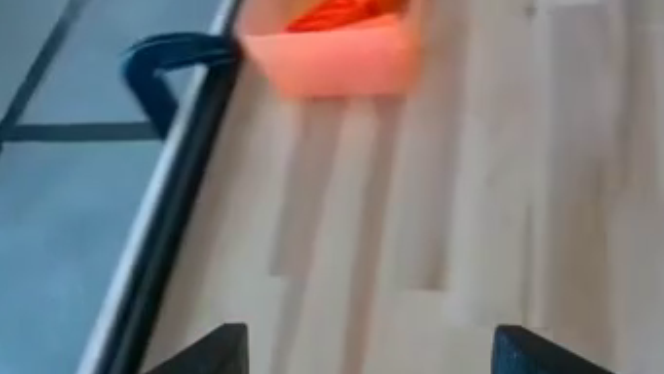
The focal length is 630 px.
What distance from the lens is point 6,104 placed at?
2109 mm

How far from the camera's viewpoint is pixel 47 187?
181.8cm

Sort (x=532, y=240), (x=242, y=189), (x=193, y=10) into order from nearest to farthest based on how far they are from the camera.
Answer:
(x=532, y=240) → (x=242, y=189) → (x=193, y=10)

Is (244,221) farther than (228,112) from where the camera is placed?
No

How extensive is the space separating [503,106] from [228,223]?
0.21 meters

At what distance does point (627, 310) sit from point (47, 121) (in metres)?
1.99

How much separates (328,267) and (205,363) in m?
0.32

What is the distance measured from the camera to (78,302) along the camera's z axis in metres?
1.54

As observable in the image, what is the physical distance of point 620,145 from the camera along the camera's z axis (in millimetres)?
402

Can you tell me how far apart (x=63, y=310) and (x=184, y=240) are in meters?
1.27

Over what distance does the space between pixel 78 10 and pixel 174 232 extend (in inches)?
85.57

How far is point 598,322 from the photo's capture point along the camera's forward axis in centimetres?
33.7

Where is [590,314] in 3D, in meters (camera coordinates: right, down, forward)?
(0.142, 0.070, 0.341)

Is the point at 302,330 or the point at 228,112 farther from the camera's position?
the point at 228,112

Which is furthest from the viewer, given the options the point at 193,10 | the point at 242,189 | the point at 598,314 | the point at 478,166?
the point at 193,10

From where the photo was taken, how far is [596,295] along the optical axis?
346 millimetres

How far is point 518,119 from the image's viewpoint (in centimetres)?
43.3

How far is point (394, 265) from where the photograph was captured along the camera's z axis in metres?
0.39

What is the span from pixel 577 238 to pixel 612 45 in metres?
0.16

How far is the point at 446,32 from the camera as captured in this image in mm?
501

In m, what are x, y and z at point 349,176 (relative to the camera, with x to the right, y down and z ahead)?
(0.012, -0.006, 0.438)

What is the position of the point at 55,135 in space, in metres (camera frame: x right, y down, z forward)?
(-0.849, -0.155, 1.943)
